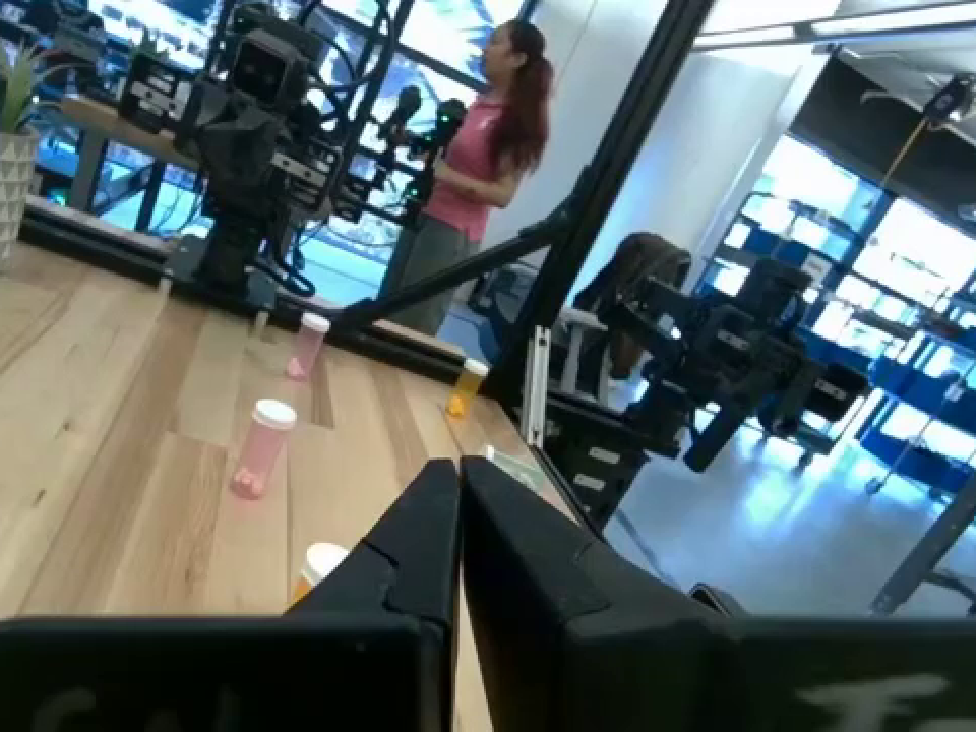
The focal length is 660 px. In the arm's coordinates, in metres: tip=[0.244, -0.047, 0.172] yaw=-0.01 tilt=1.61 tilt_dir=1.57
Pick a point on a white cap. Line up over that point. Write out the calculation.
White cap: pixel (273, 413)
Spot straight below the gripper: below the picture
Gap right in the picture ≈ -0.040 m
Gap up in the picture ≈ 0.283 m
Picture right, in the arm's axes = (cos(yaw), sin(yaw)) = (cos(-0.01), sin(-0.01)) = (1.000, -0.010)
Picture up, in the arm's axes = (-sin(yaw), cos(yaw)) = (0.010, 1.000)
Move = gap right · picture right + gap up · picture up = -0.040 · (1.000, -0.010) + 0.283 · (0.010, 1.000) = (-0.037, 0.283) m
Target = tip + move = (0.244, -0.047) + (-0.037, 0.283) = (0.207, 0.236) m
Length of the move = √((-0.037)² + 0.283²) = 0.285 m
Lined up to begin with (within 0.02 m)? 0.285 ≥ 0.02, so no
